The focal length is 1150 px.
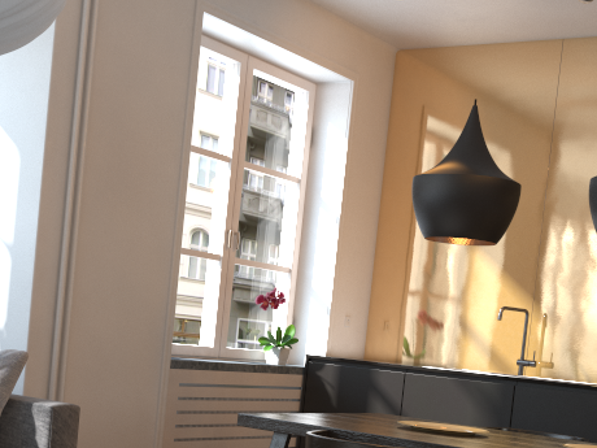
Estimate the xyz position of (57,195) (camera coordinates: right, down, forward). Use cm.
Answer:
(-103, -12, 493)

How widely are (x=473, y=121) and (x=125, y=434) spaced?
2160 mm

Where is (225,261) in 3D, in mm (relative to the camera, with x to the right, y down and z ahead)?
(-401, 207, 6308)

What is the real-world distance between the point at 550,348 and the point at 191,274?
148 feet

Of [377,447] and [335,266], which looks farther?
[335,266]

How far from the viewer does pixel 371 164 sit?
7134mm

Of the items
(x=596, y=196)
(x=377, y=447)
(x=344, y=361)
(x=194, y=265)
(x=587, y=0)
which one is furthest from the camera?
(x=194, y=265)

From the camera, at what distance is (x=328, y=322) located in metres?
6.77

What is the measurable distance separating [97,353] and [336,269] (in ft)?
6.71

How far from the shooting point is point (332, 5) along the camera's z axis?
651 centimetres

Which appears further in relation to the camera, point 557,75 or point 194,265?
point 194,265

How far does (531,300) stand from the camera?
21.7 ft

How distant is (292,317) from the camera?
6887 millimetres

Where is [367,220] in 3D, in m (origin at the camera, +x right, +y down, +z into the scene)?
(0.42, -0.02, 7.12)

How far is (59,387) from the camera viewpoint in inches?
193

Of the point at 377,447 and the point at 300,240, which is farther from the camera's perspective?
the point at 300,240

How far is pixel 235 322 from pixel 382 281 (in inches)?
1794

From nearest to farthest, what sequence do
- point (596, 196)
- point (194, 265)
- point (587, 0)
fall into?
point (596, 196), point (587, 0), point (194, 265)

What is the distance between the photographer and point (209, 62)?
174 feet

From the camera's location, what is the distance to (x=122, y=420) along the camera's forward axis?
208 inches

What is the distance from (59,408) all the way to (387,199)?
3.47 metres

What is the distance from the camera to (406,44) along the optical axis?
7179mm

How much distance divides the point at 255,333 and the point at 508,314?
46725 millimetres
